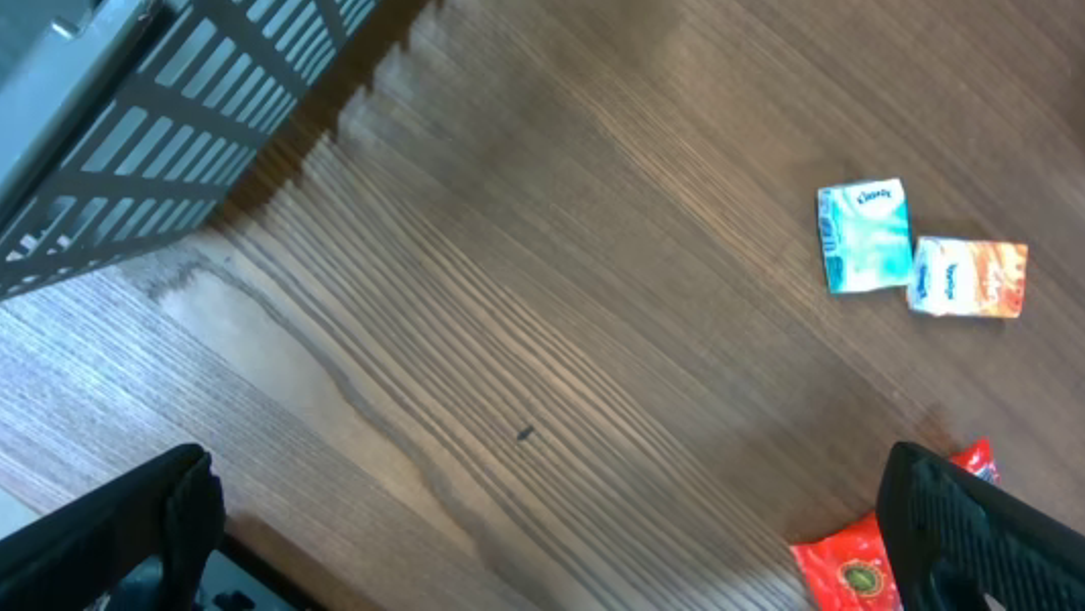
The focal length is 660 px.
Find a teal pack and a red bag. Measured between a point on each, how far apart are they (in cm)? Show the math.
Teal pack: pixel (864, 223), depth ≈ 43.8 cm
Red bag: pixel (841, 561), depth ≈ 45.8 cm
Gap in the image plane ≈ 23.6 cm
Depth gap = 45.8 - 43.8 = 2.0 cm
Straight-line distance = sqrt(gap in the image plane^2 + depth gap^2) = sqrt(23.6^2 + 2.0^2) = 23.7 cm
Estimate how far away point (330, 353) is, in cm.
42.4
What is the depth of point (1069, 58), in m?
0.49
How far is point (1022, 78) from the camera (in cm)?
48.2
